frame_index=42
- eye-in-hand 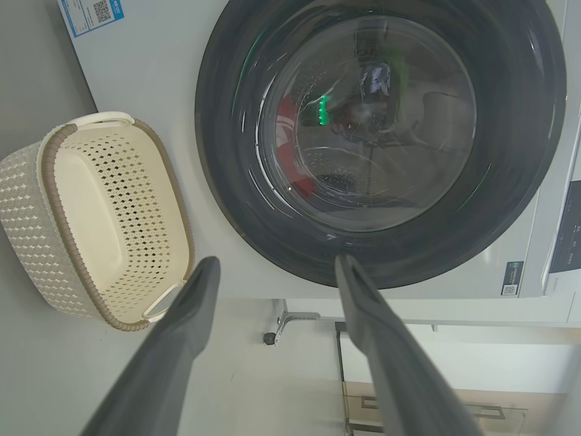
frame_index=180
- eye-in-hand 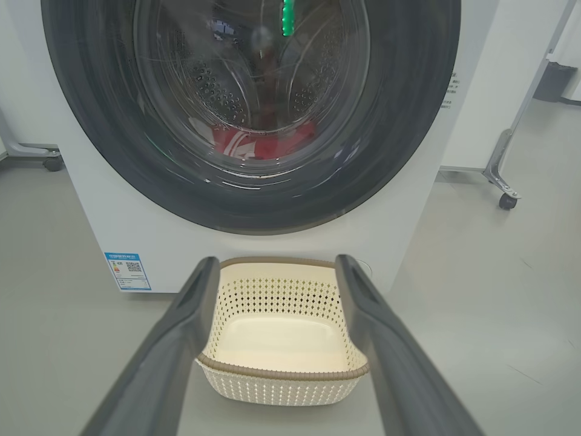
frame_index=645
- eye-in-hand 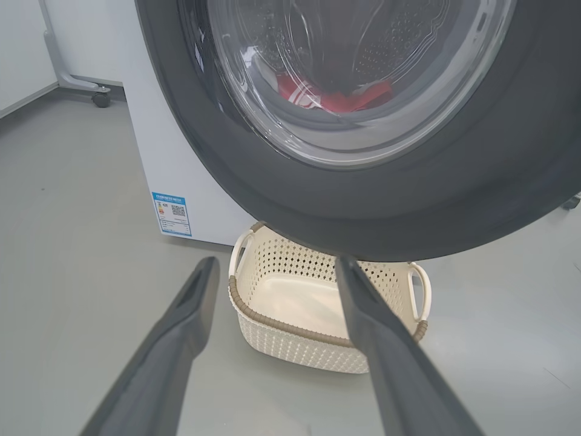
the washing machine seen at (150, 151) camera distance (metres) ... 0.439
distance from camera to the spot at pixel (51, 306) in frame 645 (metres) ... 0.449
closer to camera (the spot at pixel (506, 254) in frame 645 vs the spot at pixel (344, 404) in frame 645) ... spot at pixel (344, 404) in frame 645
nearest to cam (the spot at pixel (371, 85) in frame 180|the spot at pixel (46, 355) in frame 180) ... spot at pixel (371, 85) in frame 180
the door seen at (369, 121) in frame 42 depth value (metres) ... 0.423
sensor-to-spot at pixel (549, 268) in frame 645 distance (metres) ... 0.668
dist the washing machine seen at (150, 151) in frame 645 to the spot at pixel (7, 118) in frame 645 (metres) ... 0.804
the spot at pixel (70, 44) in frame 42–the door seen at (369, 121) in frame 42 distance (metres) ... 0.425
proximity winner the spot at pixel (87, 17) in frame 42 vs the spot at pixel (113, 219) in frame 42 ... spot at pixel (87, 17) in frame 42
